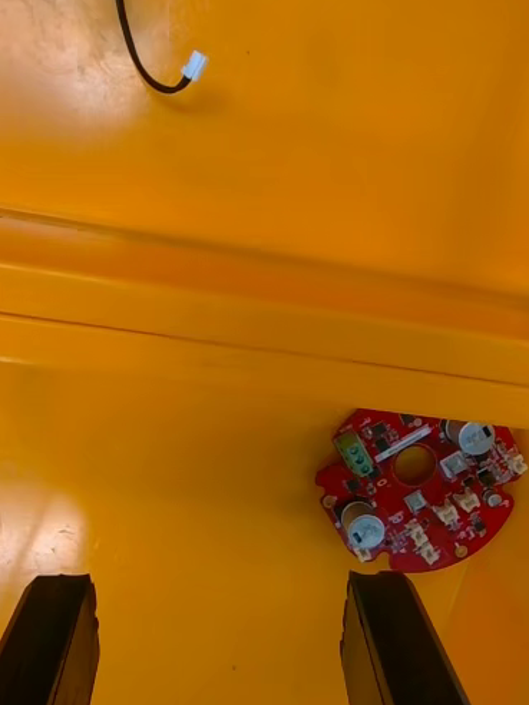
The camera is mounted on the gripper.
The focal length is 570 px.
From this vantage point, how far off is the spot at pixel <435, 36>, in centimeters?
The depth is 21.0 centimeters.
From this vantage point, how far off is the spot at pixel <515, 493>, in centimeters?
The depth is 27.7 centimeters.
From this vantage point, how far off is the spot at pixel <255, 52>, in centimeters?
The depth is 20.2 centimeters.
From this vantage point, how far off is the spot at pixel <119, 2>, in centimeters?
The depth is 18.7 centimeters.
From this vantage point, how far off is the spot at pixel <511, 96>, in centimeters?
The depth is 22.3 centimeters.
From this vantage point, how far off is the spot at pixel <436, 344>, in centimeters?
The depth is 18.2 centimeters.
